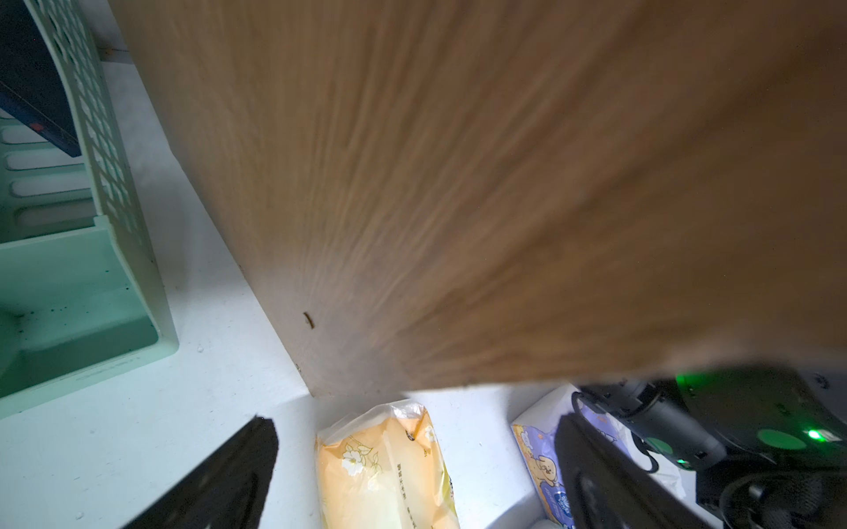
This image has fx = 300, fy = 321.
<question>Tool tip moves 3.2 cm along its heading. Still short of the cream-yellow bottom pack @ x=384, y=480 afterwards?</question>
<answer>yes</answer>
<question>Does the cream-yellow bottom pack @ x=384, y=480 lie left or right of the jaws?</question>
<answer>left</answer>
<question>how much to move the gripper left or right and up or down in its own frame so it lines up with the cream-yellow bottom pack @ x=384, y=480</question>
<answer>2.7 cm to the left / 15.5 cm down</answer>
